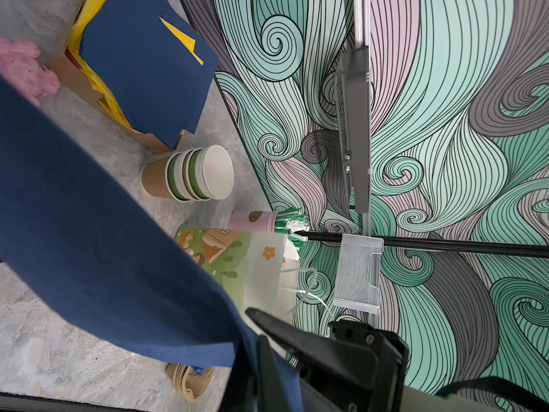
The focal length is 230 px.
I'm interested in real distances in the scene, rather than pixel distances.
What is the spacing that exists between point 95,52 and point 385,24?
22.00 inches

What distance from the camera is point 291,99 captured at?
0.704m

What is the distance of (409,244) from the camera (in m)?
0.994

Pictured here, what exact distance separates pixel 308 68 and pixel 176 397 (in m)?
0.832

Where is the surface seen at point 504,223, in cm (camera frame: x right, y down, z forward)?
(74.1, 5.4, 83.5)

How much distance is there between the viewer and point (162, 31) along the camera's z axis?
41.9 centimetres

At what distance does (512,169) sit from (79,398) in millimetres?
1082

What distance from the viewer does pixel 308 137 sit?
78.4cm

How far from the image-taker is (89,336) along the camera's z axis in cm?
34.3

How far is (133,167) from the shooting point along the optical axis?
0.420 meters

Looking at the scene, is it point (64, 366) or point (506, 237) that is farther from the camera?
point (506, 237)

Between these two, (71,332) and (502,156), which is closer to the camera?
(71,332)

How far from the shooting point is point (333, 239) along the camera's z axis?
3.634 feet

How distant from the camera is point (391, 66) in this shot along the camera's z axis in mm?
585

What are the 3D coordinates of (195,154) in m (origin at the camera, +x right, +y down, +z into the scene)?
(-0.133, -0.079, 0.373)

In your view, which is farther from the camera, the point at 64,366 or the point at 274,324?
the point at 64,366

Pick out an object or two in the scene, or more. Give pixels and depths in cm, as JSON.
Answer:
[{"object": "paper cups", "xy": [197, 174], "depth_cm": 36.1}]

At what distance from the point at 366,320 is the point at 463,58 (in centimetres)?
76.7
